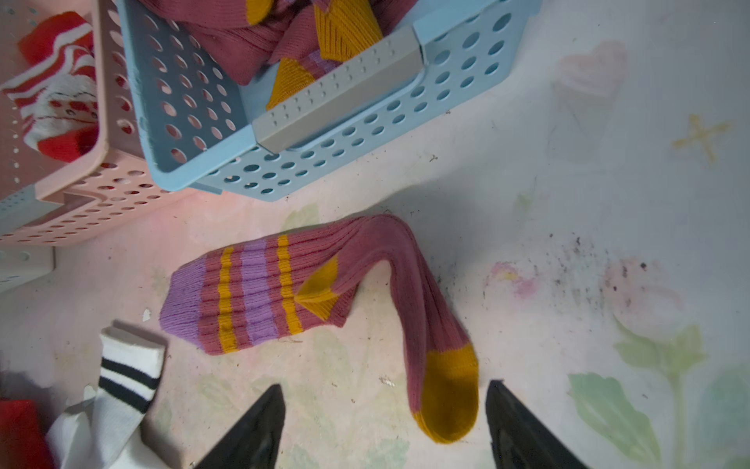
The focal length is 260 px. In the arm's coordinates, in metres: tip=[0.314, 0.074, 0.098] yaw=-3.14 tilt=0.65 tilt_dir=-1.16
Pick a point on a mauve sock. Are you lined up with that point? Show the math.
Mauve sock: pixel (284, 292)
Spot straight below the gripper: (401, 360)
Gap right in the image ~ -0.099 m
Gap up in the image ~ 0.028 m
Image right, in the arm's axes = (cos(yaw), sin(yaw)) = (cos(-3.14), sin(-3.14)) = (-1.000, -0.002)
Image up, in the arm's axes = (-sin(yaw), cos(yaw)) = (0.002, -1.000)
Move = gap right * image right + gap up * image up = -0.099 * (-1.000, -0.002) + 0.028 * (0.002, -1.000) = (0.099, -0.028) m
Target = tip + move = (0.314, 0.074) + (0.099, -0.028) = (0.413, 0.046) m
Distance to move = sqrt(0.099**2 + (-0.028)**2) = 0.103 m
Lined up (within 0.02 m)? 0.103 >= 0.02, so no
